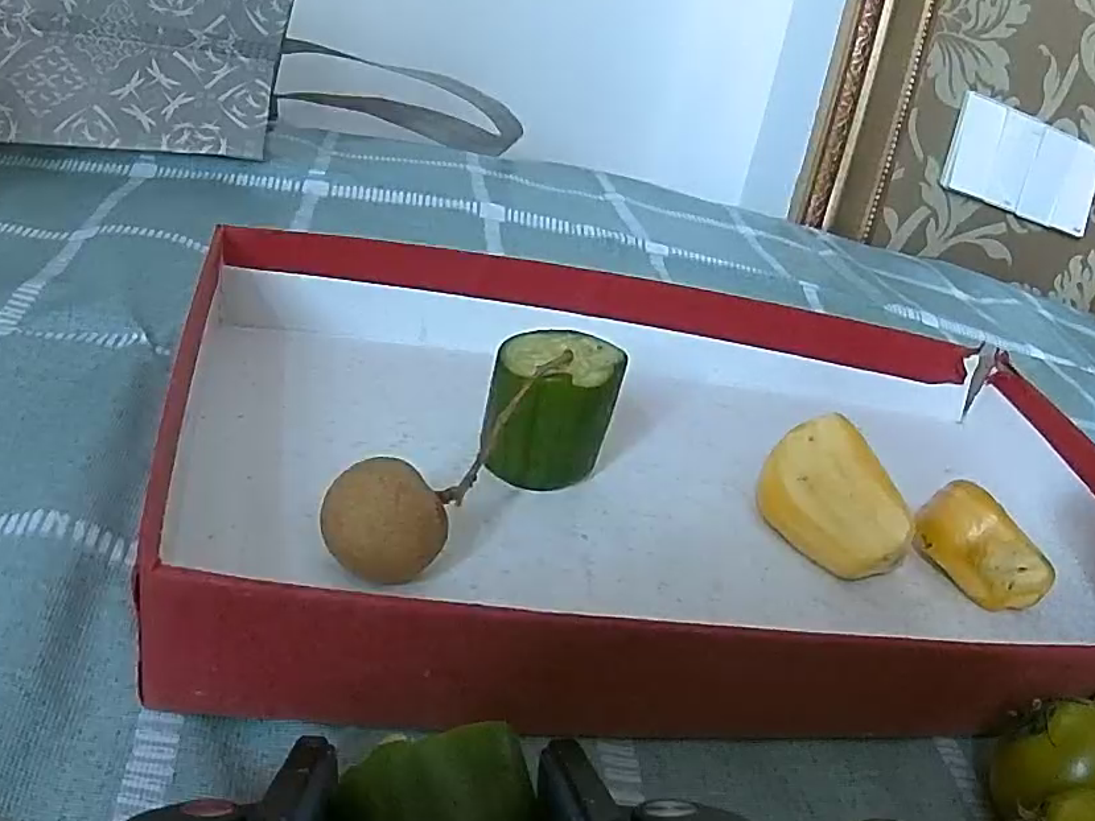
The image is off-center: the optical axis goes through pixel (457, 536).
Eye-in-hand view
Question: camera frame is x right, y up, z backward. where is the green cucumber chunk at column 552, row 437, in inches?
Answer: (1.2, 0.9, -10.1)

